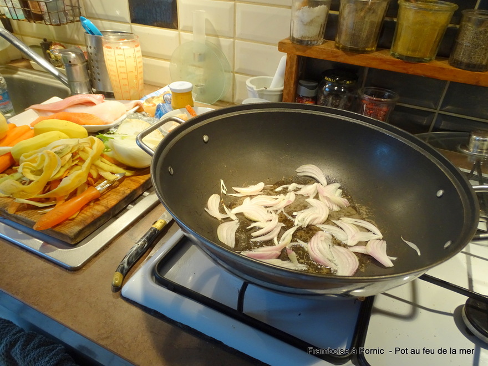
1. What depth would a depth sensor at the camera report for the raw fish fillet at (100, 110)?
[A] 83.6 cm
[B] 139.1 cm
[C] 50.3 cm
[A]
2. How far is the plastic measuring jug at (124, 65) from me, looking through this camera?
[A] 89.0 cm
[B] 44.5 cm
[A]
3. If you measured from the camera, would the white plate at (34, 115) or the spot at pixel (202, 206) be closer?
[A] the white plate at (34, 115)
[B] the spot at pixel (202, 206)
[B]
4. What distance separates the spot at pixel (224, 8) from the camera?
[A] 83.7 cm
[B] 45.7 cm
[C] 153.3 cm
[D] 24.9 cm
[A]
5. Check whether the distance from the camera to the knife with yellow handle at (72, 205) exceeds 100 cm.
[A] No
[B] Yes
[A]
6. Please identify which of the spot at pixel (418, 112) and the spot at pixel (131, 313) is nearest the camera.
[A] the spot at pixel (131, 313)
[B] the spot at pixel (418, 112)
[A]
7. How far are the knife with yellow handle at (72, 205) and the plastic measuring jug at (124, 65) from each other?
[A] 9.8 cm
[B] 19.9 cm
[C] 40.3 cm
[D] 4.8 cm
[C]
